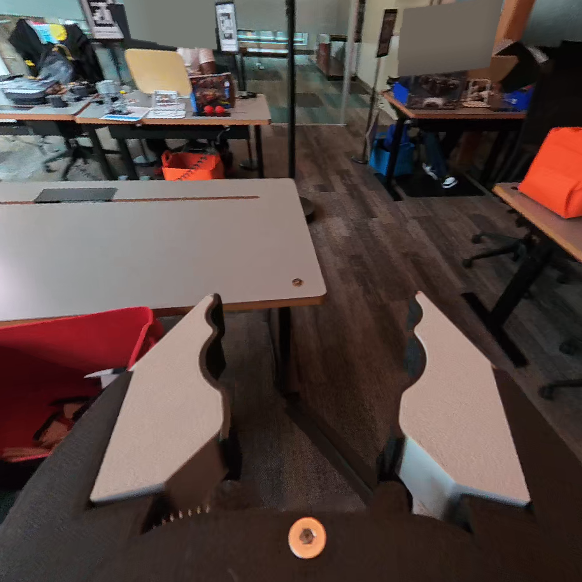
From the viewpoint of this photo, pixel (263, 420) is 1.33 m away.
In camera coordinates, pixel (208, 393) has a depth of 0.08 m.
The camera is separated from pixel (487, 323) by 1.72 m.
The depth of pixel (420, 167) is 3.43 m.
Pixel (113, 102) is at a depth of 2.24 m.
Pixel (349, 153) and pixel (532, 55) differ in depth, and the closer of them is pixel (532, 55).
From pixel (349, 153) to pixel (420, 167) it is 0.83 m.
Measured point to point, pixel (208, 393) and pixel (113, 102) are 2.71 m apart.
